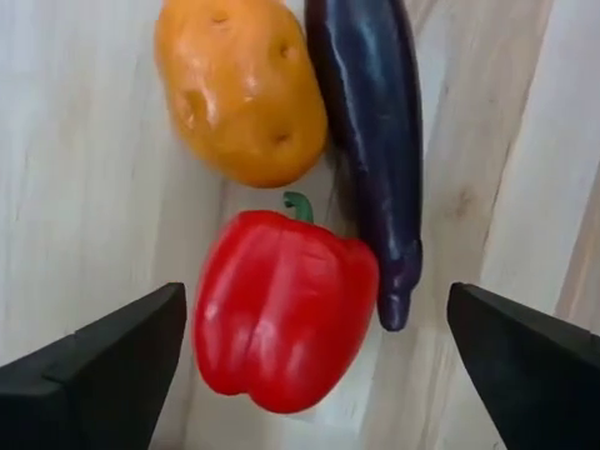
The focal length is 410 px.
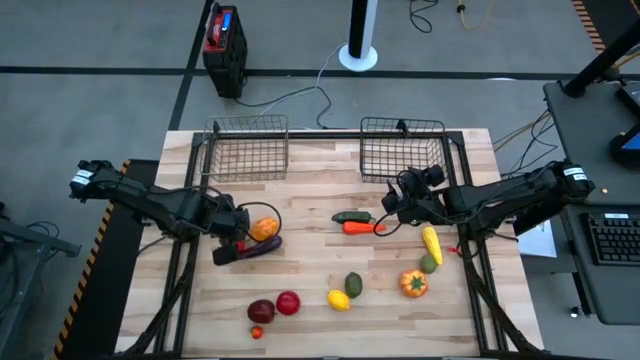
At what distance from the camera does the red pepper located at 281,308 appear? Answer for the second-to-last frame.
About 0.140 m.
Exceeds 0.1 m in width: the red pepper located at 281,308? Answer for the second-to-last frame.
No.
